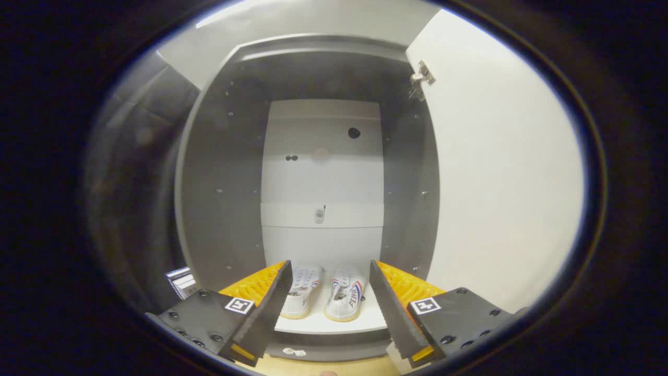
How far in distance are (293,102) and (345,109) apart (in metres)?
0.174

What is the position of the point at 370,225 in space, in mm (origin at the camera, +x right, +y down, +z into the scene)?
(91, 100, 469)

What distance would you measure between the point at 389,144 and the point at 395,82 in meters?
0.195

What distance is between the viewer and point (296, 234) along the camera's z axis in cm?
45.3

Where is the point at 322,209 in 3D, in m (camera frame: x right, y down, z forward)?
(-0.043, 0.046, 0.461)

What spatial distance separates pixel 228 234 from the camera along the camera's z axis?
0.852 feet

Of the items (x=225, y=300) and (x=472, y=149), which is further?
(x=472, y=149)

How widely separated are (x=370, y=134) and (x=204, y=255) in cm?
53.0

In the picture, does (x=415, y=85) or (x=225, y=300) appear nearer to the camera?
(x=225, y=300)

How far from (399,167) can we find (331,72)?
29.6cm

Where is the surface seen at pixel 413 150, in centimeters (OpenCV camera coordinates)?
(14.4, -9.8, 29.8)

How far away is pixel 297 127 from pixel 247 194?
27.4 centimetres

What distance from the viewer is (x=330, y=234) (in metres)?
0.461

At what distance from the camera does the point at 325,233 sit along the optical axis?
460mm

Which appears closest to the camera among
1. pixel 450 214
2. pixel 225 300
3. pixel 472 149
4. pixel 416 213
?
pixel 225 300

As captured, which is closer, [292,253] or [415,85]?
[415,85]

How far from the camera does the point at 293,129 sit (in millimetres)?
467

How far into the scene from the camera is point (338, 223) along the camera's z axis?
1.519ft

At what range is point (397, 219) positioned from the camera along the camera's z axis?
0.378m

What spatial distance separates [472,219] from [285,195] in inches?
16.75

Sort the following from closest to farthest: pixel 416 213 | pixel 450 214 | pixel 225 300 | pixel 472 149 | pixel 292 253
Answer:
pixel 225 300 → pixel 472 149 → pixel 450 214 → pixel 416 213 → pixel 292 253

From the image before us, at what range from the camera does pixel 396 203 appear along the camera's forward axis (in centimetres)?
39.1

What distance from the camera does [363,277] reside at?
1.392 feet
